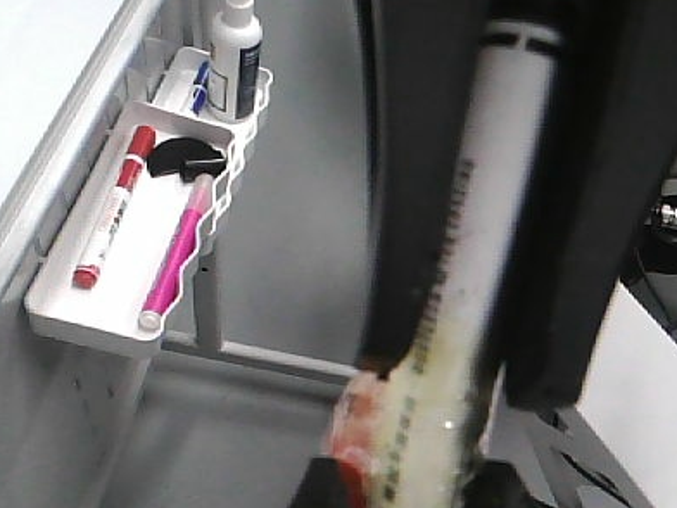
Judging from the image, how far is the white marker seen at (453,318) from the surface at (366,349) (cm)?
1.1 centimetres

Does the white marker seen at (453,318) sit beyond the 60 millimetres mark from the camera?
yes

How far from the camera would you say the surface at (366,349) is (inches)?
4.0 inches

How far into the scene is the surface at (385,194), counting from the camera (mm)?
94 millimetres

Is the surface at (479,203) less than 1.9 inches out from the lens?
no

